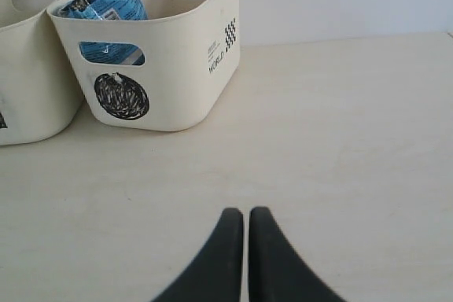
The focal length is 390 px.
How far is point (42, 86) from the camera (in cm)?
44.3
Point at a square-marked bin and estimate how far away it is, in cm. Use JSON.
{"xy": [187, 40], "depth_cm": 40.9}
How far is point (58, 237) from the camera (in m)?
0.349
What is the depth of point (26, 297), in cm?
30.1
